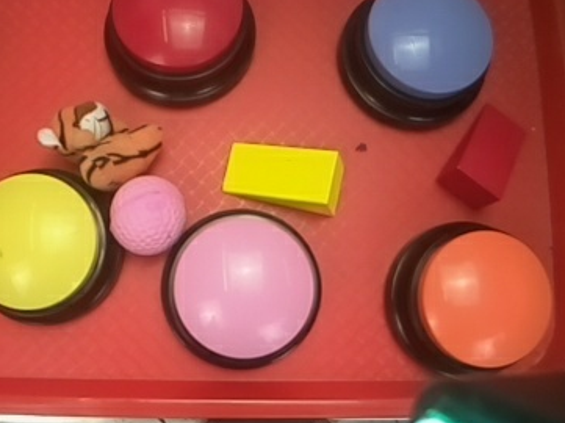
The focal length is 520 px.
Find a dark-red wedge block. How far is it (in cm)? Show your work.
Position in the image: (482, 154)
Opposite edges: (460, 143), (509, 175)
Apparent size = √((509 - 460)² + (175 - 143)²) = 59 px
Real size ≈ 3.3 cm
Depth = focal length × real size / apparent size = 520 × 3.3 / 59 = 29.1 cm
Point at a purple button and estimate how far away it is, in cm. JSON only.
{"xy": [423, 43], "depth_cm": 27.1}
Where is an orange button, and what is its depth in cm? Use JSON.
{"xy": [482, 298], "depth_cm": 26.1}
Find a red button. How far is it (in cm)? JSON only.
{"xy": [180, 21], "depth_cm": 27.5}
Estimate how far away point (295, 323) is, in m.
0.262
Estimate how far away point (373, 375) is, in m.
0.293
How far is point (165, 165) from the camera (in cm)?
30.1
